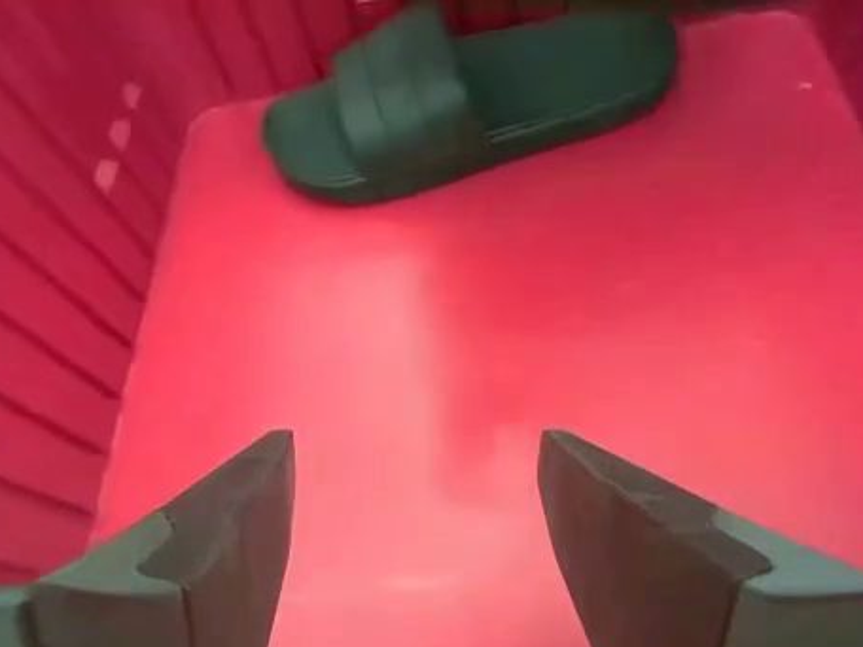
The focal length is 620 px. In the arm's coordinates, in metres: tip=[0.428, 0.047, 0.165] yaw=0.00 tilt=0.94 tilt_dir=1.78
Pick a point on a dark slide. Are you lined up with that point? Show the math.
Dark slide: pixel (466, 95)
Spot straight below the gripper: (504, 596)
Error right in the picture ≈ 0.013 m, after correcting for the viewing angle (in raw pixels, the point is left of the landing spot)
Error up in the picture ≈ 0.209 m
Picture right, in the arm's axes = (cos(yaw), sin(yaw)) = (cos(0.00), sin(0.00)) = (1.000, 0.000)
Picture up, in the arm's axes = (-sin(yaw), cos(yaw)) = (0.000, 1.000)
Move = error right · picture right + error up · picture up = 0.013 · (1.000, 0.000) + 0.209 · (0.000, 1.000) = (0.013, 0.209) m
Goal = tip + move = (0.428, 0.047) + (0.013, 0.209) = (0.441, 0.256) m
Distance to move = √(0.013² + 0.209²) = 0.209 m
Lined up (within 0.02 m)? 0.209 ≥ 0.02, so no
